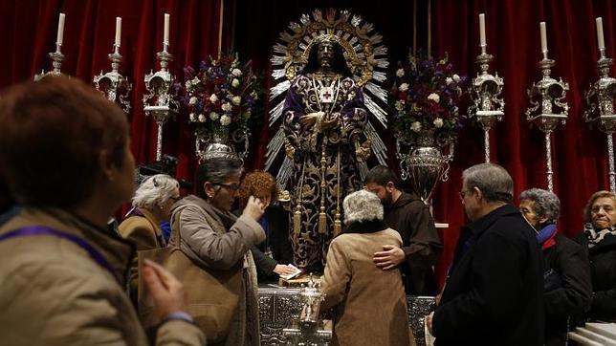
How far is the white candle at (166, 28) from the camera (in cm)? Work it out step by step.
Edges: (167, 12), (166, 44)
Physical size ≈ 31.0 cm
Size in pixels = √((167 - 166)² + (44 - 12)²) = 32 px
Focal length ≈ 520 px
Depth = focal length × physical size / size in pixels = 520 × 31.0 / 32 = 503.8 cm
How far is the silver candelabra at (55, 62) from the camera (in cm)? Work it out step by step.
Edges: (61, 43), (38, 79)
Physical size ≈ 40.8 cm
Size in pixels = √((61 - 38)² + (79 - 43)²) = 43 px
Depth = focal length × physical size / size in pixels = 520 × 40.8 / 43 = 493.4 cm
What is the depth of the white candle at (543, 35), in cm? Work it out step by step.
Edges: (542, 21), (544, 51)
Physical size ≈ 27.6 cm
Size in pixels = √((544 - 542)² + (51 - 21)²) = 30 px
Depth = focal length × physical size / size in pixels = 520 × 27.6 / 30 = 478.4 cm
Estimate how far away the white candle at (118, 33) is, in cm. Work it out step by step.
Edges: (119, 16), (117, 45)
Physical size ≈ 28.4 cm
Size in pixels = √((119 - 117)² + (45 - 16)²) = 29 px
Depth = focal length × physical size / size in pixels = 520 × 28.4 / 29 = 509.2 cm
